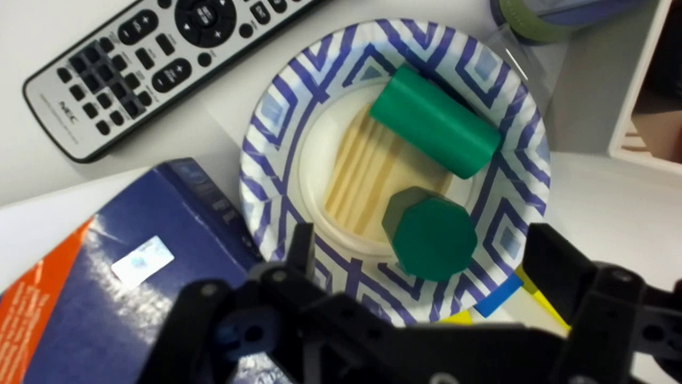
How far does point (201, 271) sit from the upright block near (435, 237)? Reply in plain English.
11.1cm or so.
How far does point (446, 315) sit from point (231, 317)? Reply in plain English.
12.3cm or so.
How far does point (485, 115) sit from point (443, 287)? Reply in plain English.
9.1cm or so.
How far does point (638, 318) sit from point (551, 152)? Reply in plain English.
15.3cm or so.
Where along the depth axis is the upright block near (435, 237), counting from the camera? Reply in plain English.
17.7cm, roughly.
